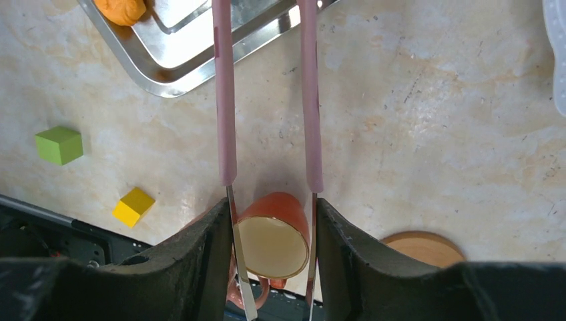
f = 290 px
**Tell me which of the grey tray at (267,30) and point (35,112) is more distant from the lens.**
point (35,112)

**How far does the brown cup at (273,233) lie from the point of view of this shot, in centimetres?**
21.5 cm

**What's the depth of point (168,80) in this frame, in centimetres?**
22.7 cm

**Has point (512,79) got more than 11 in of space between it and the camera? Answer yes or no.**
no

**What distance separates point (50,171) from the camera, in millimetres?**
312 mm

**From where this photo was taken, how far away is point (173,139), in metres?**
0.262 m

